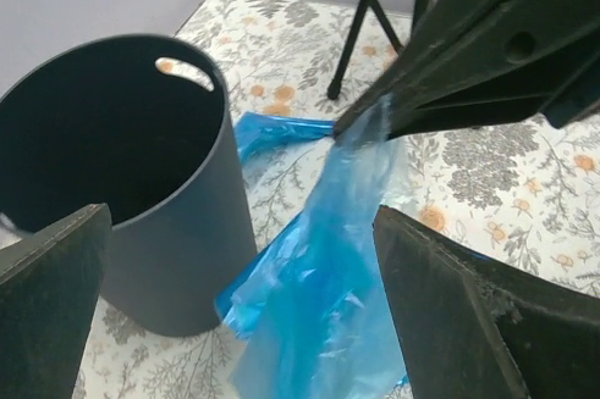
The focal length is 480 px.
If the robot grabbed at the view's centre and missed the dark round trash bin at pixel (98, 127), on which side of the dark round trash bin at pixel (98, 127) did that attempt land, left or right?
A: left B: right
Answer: B
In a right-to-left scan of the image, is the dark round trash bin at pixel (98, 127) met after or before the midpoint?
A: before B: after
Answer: B
